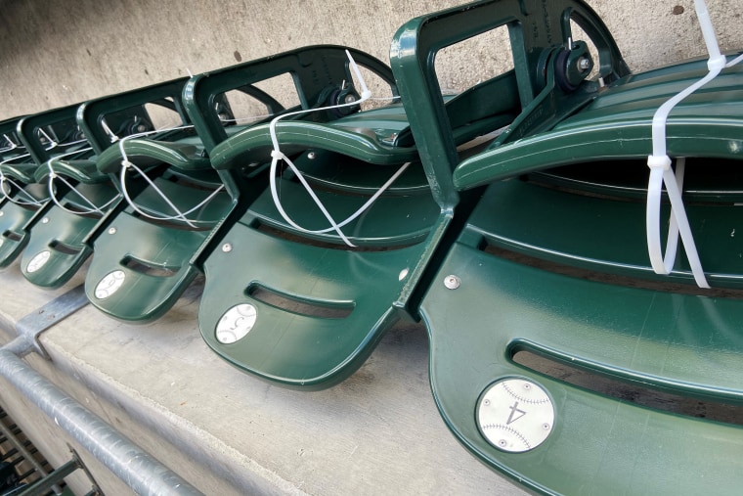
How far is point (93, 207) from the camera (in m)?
2.178
